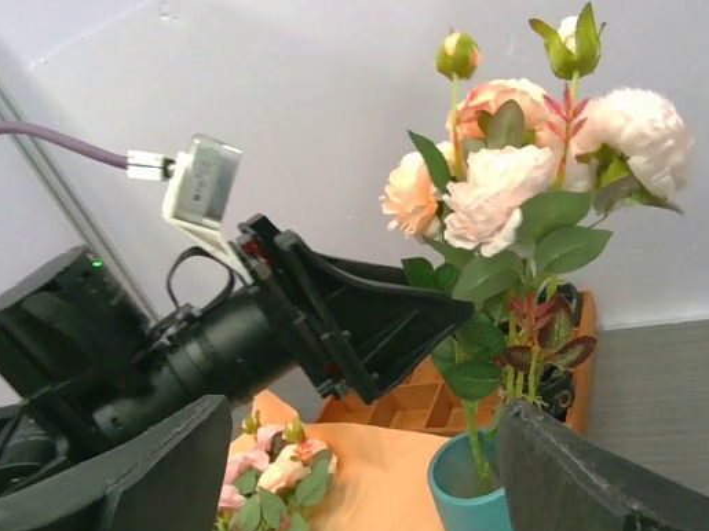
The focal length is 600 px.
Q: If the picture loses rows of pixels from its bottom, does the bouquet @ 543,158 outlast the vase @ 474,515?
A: Yes.
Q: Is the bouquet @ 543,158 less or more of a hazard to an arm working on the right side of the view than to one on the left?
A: More.
